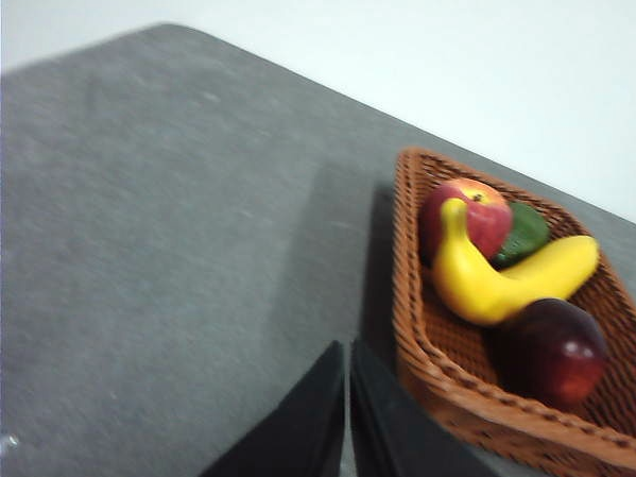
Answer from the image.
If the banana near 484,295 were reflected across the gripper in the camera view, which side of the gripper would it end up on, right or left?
left
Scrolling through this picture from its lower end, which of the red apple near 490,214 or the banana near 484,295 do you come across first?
the banana
